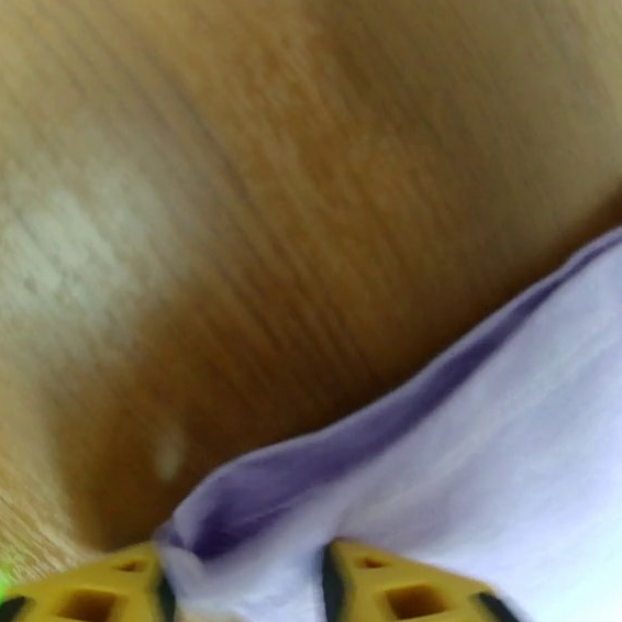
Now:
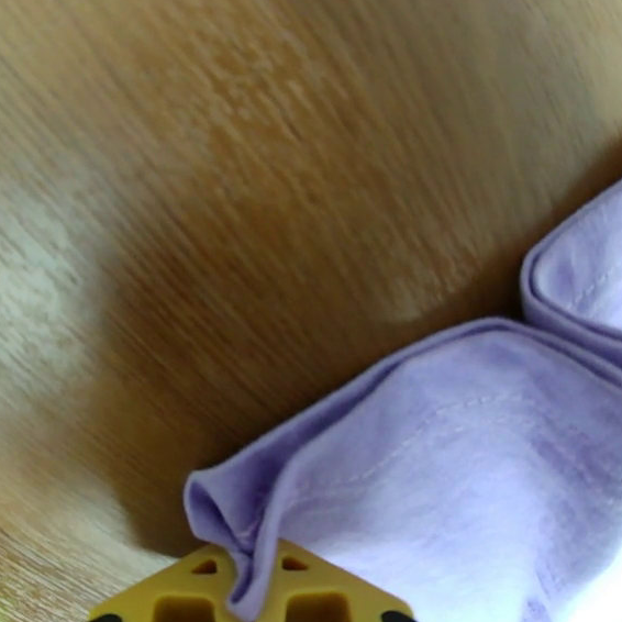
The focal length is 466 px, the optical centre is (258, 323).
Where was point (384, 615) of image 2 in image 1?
on the gripper
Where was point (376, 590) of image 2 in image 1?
on the gripper
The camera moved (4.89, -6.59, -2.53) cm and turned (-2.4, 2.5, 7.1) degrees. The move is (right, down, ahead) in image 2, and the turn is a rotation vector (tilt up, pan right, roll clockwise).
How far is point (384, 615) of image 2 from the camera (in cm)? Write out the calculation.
Match in image 1: it moves with the camera, so can't triangulate
Depth by eye ≈ 5.6 cm
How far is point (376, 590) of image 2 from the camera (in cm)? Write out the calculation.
Match in image 1: it moves with the camera, so can't triangulate
Depth by eye ≈ 6.3 cm
